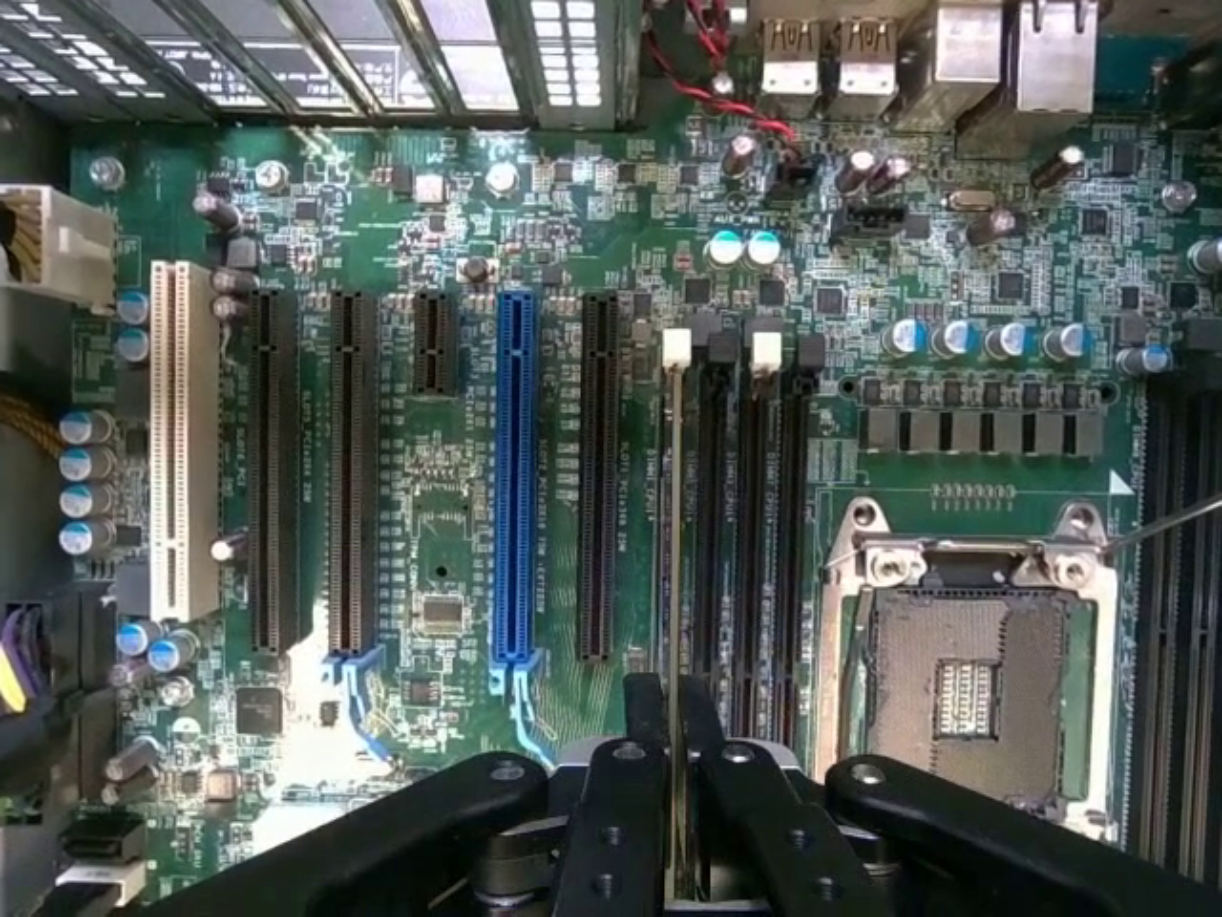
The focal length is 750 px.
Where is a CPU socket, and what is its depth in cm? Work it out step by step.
Position in the image: (965, 669)
Endpoints: (818, 667), (1114, 669)
Span in the image = sqrt((1114 - 818)^2 + (669 - 667)^2) = 296 px
Actual span: about 7.7 cm
Depth = focal length * actual span / span in the image = 750 * 7.7 / 296 = 19.5 cm
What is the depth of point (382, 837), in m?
0.084
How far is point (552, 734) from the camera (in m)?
0.195
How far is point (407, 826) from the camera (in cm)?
8.6
